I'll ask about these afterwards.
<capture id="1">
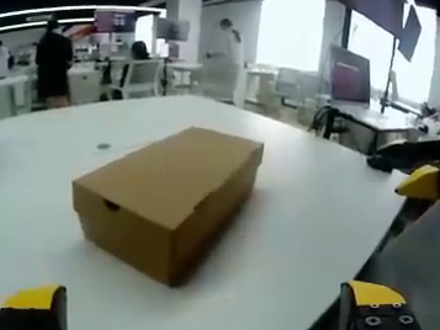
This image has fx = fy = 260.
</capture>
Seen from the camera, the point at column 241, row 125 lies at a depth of 92.6 centimeters.
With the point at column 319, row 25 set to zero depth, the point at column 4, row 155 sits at -392.4 centimeters.
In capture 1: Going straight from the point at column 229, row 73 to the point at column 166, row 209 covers 346.7 centimeters.
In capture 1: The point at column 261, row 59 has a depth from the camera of 550.5 centimeters.
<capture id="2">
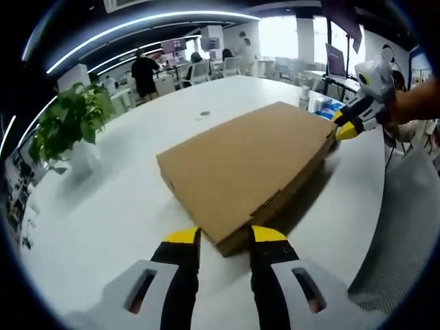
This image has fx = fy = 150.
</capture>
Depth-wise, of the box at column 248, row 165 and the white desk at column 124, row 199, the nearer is the box.
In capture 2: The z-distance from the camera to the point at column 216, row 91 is 73.8 centimeters.
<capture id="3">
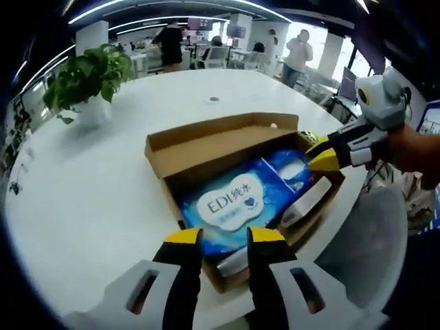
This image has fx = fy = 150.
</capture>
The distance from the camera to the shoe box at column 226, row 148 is 24.6 centimeters.
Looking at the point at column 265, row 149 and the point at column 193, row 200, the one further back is the point at column 265, row 149.
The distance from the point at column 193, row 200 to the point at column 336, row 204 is 34.1 centimeters.
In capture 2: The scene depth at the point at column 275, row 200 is 13.7 centimeters.
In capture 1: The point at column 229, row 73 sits 346.1 centimeters from the camera.
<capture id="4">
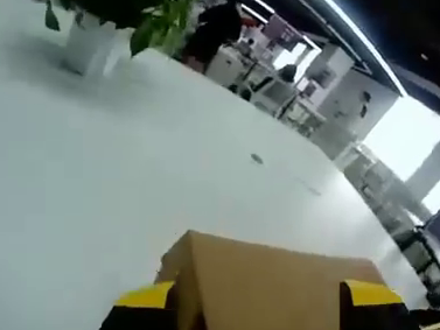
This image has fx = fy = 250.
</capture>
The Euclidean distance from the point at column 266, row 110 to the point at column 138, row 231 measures 287.7 centimeters.
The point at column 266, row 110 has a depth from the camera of 295.9 centimeters.
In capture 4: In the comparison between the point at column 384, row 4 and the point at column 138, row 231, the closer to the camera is the point at column 138, row 231.
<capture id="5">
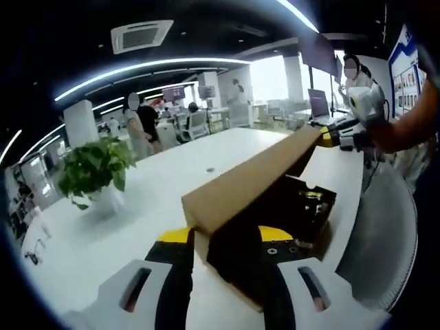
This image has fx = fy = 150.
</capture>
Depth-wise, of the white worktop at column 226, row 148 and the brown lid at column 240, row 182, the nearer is the brown lid.
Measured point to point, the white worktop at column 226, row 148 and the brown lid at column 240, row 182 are 79.4 centimeters apart.
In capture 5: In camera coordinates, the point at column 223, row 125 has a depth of 348.6 centimeters.
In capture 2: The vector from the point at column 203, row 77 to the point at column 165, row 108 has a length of 233.4 centimeters.
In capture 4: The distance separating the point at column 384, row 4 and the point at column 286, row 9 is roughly 341.8 centimeters.
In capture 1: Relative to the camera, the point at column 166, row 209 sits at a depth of 26.0 centimeters.
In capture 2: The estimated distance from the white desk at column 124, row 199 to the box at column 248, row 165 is 27.5 centimeters.
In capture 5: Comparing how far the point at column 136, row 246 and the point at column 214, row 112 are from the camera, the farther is the point at column 214, row 112.
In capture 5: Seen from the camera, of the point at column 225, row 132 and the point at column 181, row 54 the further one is the point at column 181, row 54.
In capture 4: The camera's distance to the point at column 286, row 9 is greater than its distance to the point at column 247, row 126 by 469.7 centimeters.
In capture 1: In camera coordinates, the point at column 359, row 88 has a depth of 102.1 centimeters.
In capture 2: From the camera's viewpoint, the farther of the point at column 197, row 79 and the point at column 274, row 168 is the point at column 197, row 79.
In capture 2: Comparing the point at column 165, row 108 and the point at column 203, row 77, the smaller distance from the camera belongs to the point at column 165, row 108.
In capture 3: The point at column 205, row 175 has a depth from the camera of 22.0 centimeters.
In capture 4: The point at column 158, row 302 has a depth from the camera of 9.1 centimeters.
